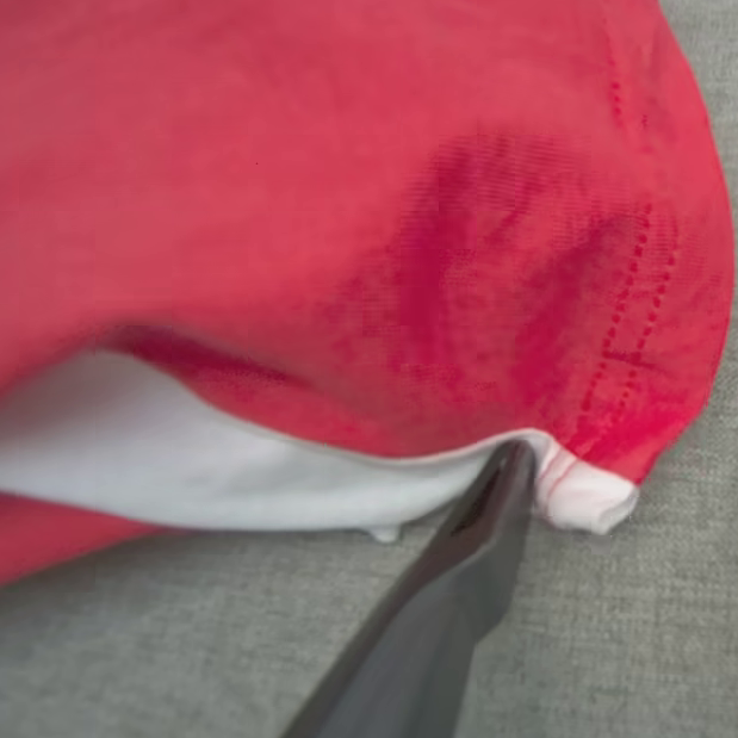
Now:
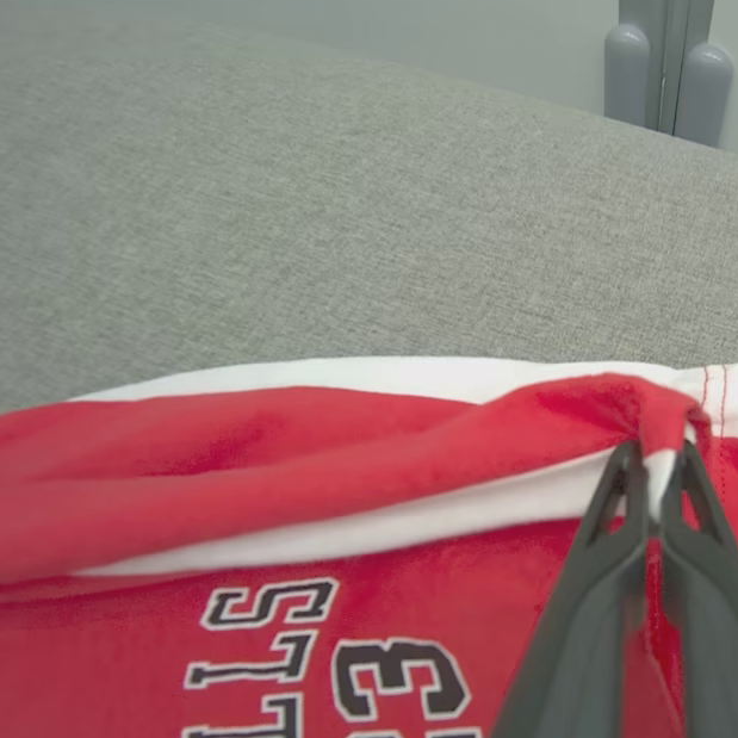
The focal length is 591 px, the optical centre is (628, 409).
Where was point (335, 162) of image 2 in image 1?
out of view
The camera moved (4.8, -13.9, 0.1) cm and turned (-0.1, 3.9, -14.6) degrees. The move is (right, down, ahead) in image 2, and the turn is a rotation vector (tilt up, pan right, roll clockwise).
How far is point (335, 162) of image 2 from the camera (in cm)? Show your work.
In image 1: out of view, so can't triangulate
Depth by eye ≈ 21.3 cm
